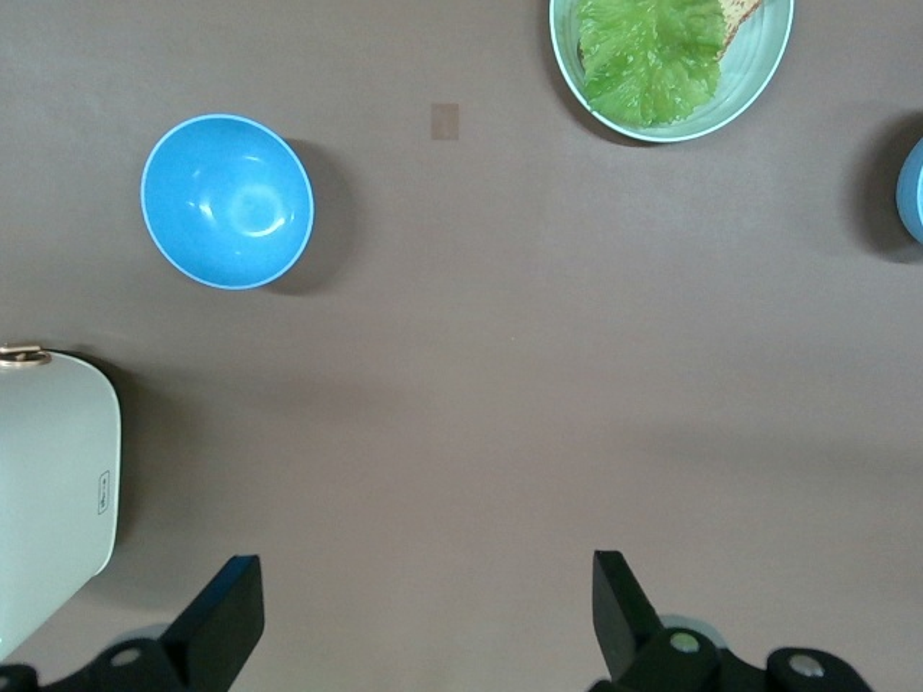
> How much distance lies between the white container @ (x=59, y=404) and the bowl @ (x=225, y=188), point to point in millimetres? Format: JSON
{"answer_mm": 221}
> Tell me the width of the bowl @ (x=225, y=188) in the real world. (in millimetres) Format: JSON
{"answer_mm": 137}
